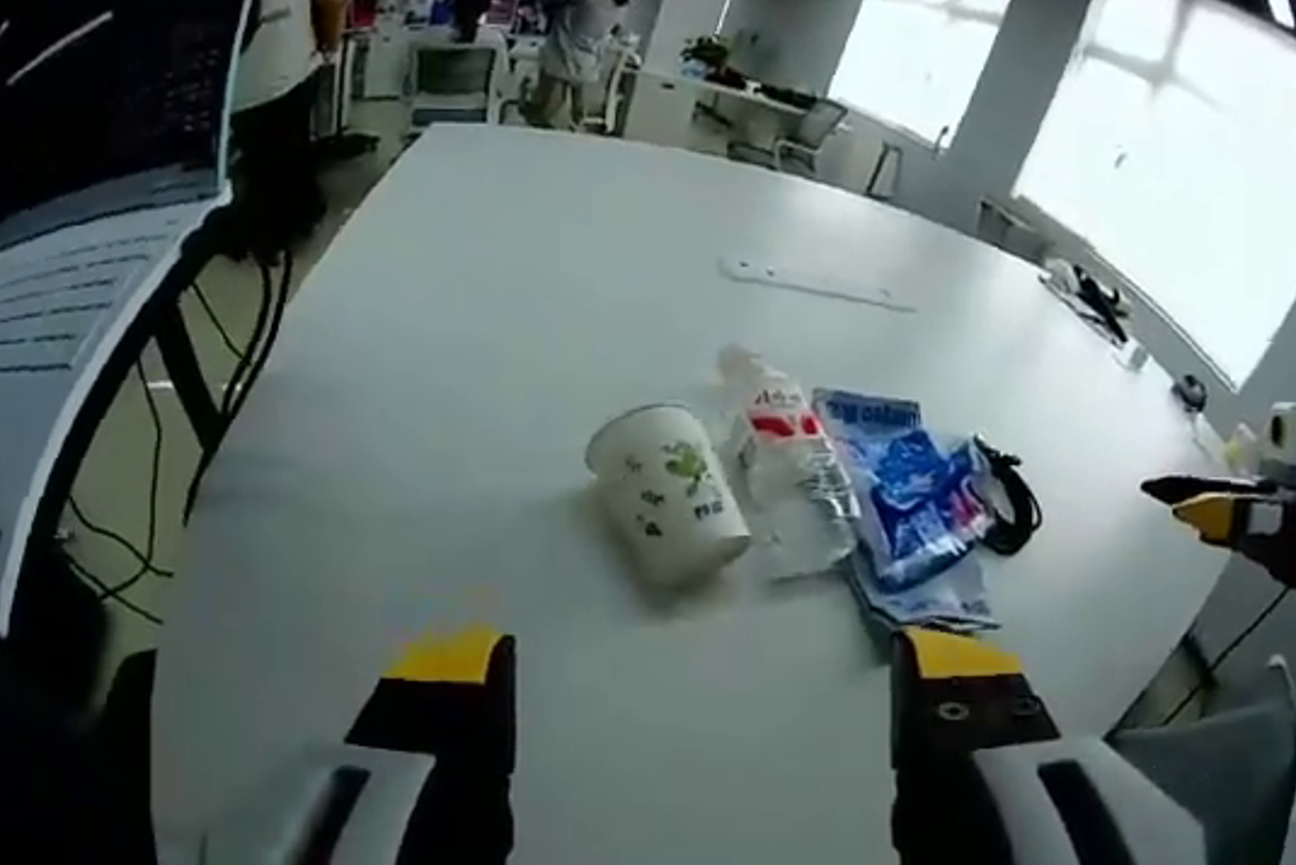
If a horizontal line swept down the image from its top edge, which would it touch first, the thin white strip or the white paper cup?
Answer:
the thin white strip
If the thin white strip were picked up and set down right beside the white paper cup, would it have moved mostly away from the camera or toward the camera?
Answer:
toward the camera
